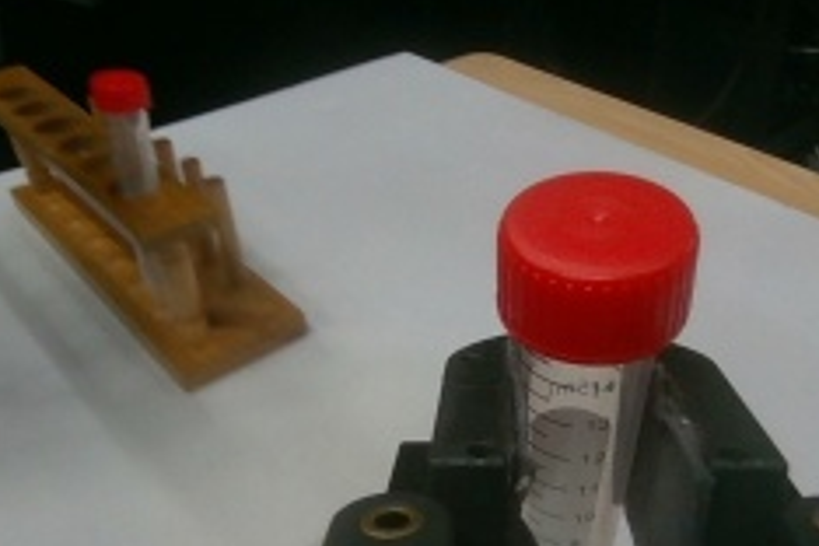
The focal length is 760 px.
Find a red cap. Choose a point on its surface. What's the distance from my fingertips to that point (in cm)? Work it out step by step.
Where the fingertips would meet: pixel (559, 407), depth ≈ 11.2 cm
Red cap: pixel (600, 239), depth ≈ 7.6 cm
Ahead = object depth − fingertip depth = 7.6 − 11.2 = -3.6 cm
Right of the fingertips ≈ 0.1 cm
Down from the fingertips ≈ -1.9 cm
Straight-line distance = √(ahead² + right² + down²) = √((-3.6)² + 0.1² + (-1.9)²) = 4.1 cm
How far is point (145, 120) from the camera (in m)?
0.316
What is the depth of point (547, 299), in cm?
7.4
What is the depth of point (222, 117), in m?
0.602
